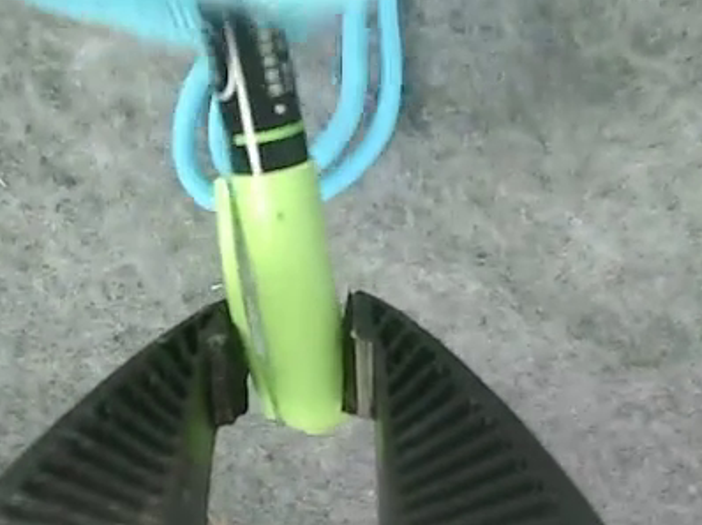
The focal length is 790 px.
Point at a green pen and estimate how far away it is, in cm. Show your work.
Location: (283, 295)
Edge pixels: (236, 12), (304, 431)
Size in the image = √((304 − 236)² + (431 − 12)²) = 424 px
True size ≈ 6.5 cm
Depth = focal length × true size / size in the image = 790 × 6.5 / 424 = 12.1 cm
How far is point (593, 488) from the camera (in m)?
0.250
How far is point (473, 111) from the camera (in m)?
0.202
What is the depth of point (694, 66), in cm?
19.7
